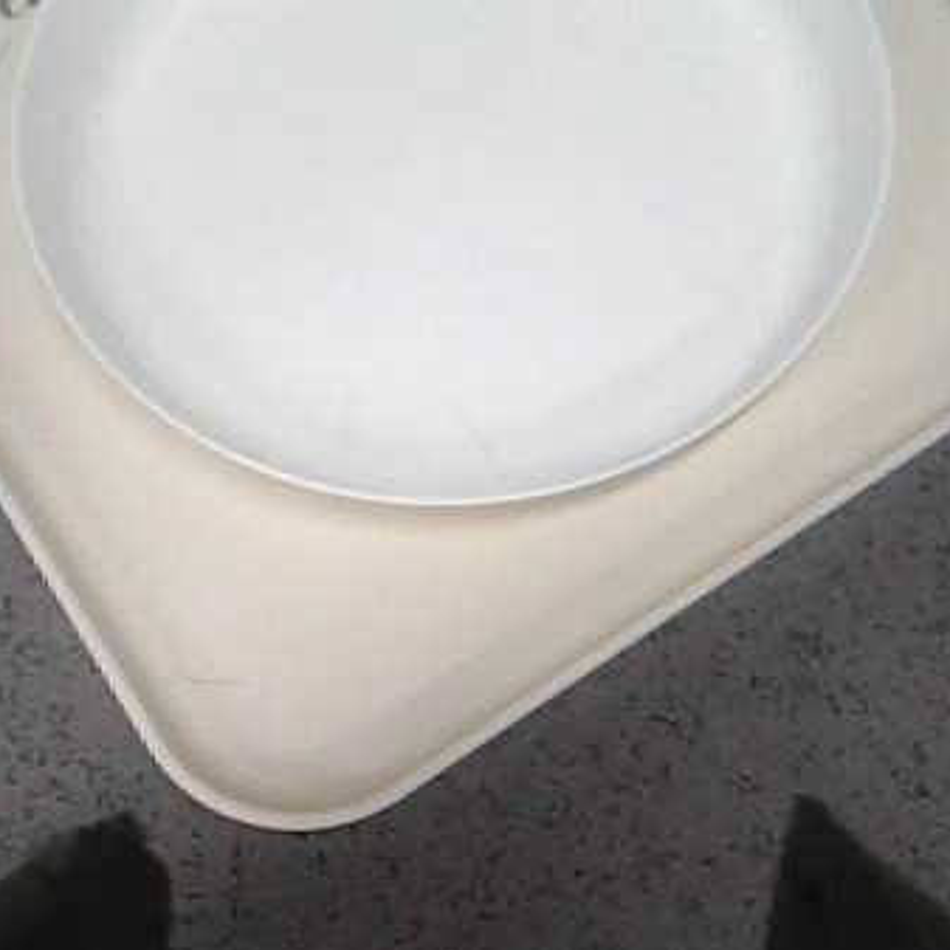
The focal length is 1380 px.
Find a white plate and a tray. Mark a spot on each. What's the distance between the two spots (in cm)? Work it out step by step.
White plate: pixel (415, 252), depth ≈ 30.6 cm
Tray: pixel (308, 649), depth ≈ 27.8 cm
Gap in the image plane ≈ 9.0 cm
Depth gap = 30.6 - 27.8 = 2.8 cm
Straight-line distance = √(gap in the image plane² + depth gap²) = √(9.0² + 2.8²) = 9.4 cm
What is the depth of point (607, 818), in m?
0.266
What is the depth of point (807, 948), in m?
0.108
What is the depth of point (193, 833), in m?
0.267
